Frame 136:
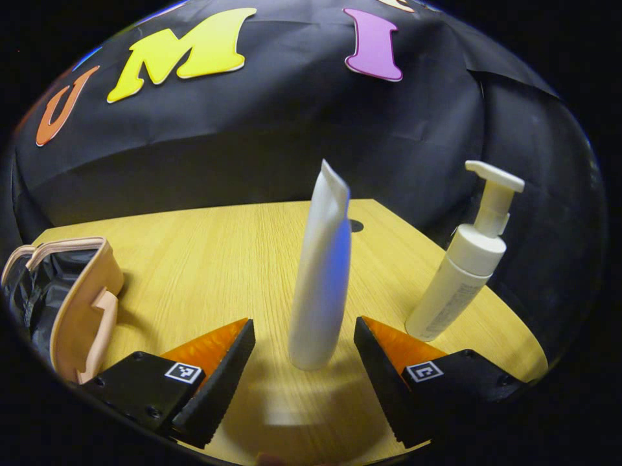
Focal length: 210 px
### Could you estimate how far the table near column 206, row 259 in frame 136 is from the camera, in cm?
26.5 cm

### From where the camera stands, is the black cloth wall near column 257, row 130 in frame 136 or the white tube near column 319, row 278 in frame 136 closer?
the white tube

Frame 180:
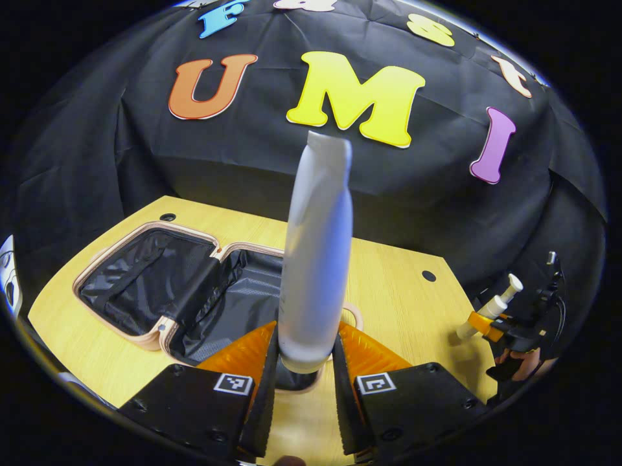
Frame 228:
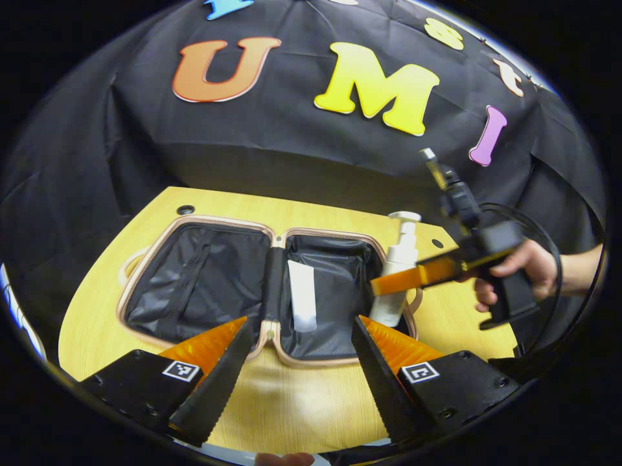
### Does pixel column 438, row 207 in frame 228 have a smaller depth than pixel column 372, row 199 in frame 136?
nope

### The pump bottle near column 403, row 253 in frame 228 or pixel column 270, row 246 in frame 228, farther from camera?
pixel column 270, row 246 in frame 228

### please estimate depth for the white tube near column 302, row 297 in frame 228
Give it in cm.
37.8 cm

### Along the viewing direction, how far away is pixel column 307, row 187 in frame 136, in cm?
43.7 cm

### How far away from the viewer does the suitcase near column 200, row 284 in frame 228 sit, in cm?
32.3 cm

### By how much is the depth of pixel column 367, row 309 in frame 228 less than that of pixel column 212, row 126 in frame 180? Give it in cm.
9.4 cm

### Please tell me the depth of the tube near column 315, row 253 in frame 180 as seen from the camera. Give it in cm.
8.3 cm

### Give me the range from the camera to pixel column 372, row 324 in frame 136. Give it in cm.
12.3 cm

